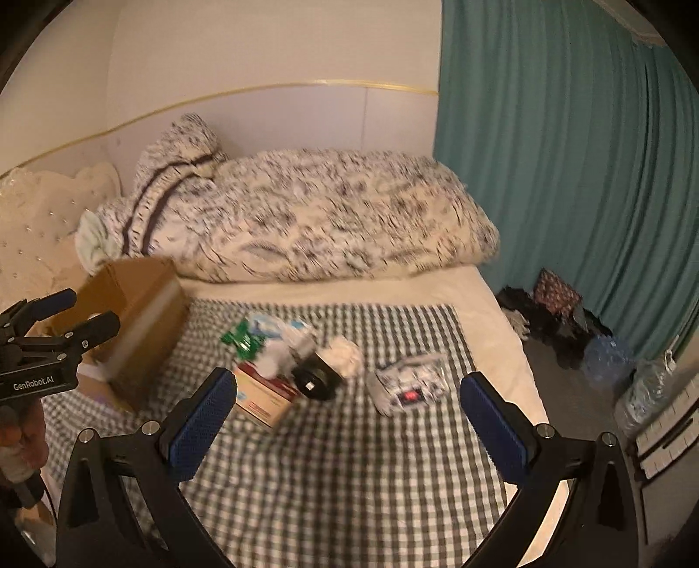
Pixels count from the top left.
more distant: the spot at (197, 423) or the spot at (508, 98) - The spot at (508, 98).
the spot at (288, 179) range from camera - 29.3 in.
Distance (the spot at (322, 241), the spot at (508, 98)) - 49.1 in.
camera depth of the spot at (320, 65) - 35.4 in.
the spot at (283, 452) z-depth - 12.3 in.
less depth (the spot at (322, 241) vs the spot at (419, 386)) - The spot at (419, 386).
